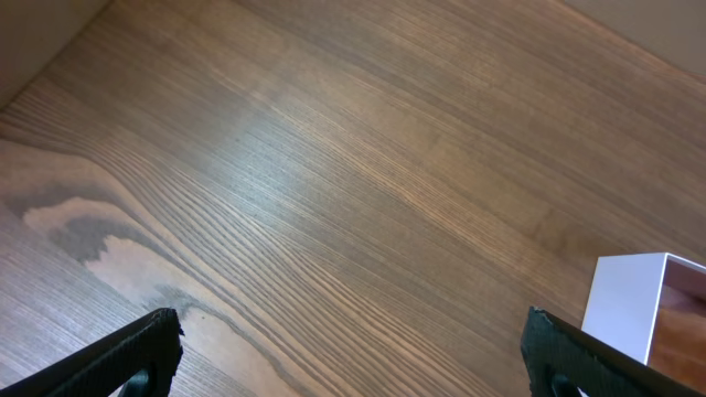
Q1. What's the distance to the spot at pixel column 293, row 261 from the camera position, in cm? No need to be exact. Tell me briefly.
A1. 42 centimetres, roughly.

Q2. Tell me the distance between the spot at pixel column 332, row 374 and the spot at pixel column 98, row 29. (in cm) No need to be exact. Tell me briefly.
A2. Close to 53 centimetres.

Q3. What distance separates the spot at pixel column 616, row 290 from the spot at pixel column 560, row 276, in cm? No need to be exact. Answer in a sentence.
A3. That's roughly 6 centimetres.

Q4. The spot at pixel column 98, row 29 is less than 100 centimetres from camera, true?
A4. Yes.

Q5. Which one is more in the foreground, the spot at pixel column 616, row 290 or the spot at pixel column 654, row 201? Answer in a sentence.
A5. It's the spot at pixel column 616, row 290.

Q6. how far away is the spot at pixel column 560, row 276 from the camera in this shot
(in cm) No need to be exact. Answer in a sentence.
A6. It's 43 centimetres away.

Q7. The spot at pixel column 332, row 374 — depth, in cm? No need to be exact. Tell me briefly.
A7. Around 39 centimetres.

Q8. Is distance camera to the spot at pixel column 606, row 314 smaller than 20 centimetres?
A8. No.

